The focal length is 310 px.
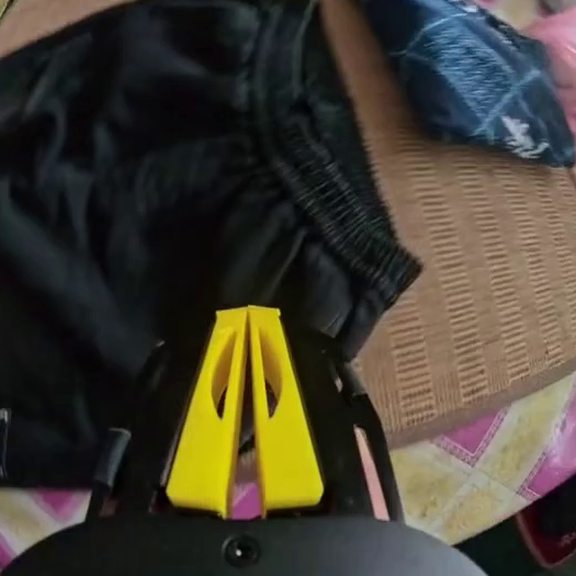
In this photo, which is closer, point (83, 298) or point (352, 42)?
point (83, 298)

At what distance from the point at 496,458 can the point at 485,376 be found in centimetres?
9.1

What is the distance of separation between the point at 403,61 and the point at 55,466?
1.633 feet

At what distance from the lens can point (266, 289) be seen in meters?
0.227

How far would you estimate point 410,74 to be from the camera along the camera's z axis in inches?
10.03

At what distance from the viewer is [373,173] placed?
0.263 meters

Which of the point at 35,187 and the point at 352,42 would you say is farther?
the point at 352,42

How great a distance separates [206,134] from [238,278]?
120mm

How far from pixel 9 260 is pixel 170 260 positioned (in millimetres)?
147

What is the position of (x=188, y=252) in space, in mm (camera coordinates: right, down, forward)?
(-75, -28, 226)

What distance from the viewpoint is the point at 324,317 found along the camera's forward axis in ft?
0.761

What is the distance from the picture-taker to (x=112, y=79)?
0.227 meters

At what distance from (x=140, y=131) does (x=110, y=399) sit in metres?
0.220

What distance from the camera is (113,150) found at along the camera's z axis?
21.7 cm

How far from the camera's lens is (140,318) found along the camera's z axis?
21.7cm

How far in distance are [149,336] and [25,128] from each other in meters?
0.245

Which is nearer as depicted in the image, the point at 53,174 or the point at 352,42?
the point at 53,174

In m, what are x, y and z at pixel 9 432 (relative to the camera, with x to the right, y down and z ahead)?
(-0.243, 0.124, 0.181)

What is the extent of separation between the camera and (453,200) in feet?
0.893

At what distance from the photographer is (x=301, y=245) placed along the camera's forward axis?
238mm

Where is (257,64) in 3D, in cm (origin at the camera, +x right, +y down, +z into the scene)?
(-2.3, -20.7, 24.5)
